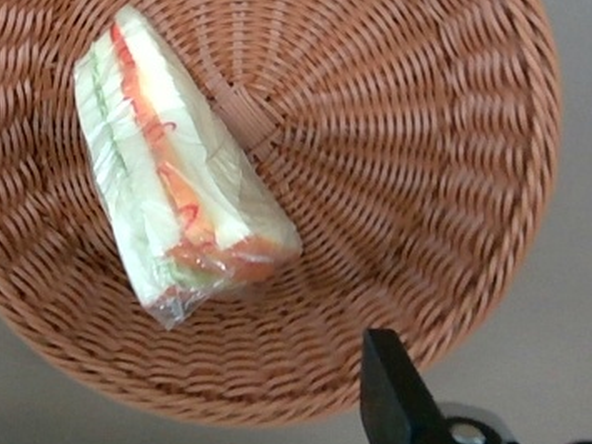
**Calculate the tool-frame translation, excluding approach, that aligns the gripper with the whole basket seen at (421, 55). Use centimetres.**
right: 11.1; up: 6.2

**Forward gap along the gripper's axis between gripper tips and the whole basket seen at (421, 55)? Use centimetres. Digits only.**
17.2

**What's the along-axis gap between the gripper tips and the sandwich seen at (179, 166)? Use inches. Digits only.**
3.5

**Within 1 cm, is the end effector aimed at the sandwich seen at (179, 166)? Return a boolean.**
False

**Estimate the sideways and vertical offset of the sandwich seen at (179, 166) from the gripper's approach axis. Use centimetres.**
left: 0.5; up: 2.5

